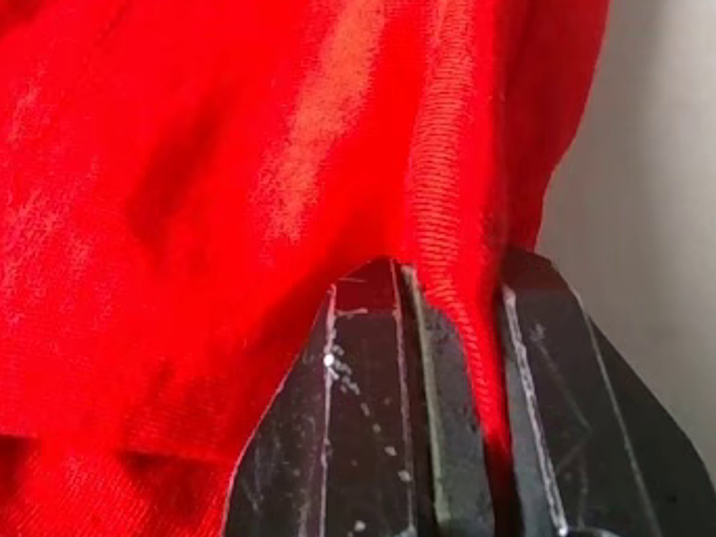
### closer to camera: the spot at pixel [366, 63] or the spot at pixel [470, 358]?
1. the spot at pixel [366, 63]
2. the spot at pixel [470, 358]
2

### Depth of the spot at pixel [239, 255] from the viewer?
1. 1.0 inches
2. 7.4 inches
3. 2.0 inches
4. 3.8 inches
4

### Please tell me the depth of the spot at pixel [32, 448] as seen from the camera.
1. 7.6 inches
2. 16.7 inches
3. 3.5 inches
3

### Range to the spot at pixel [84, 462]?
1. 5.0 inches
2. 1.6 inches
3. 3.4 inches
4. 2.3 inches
3

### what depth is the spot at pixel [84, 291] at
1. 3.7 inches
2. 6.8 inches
1

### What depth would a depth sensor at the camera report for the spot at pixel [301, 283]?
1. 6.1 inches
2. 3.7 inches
2

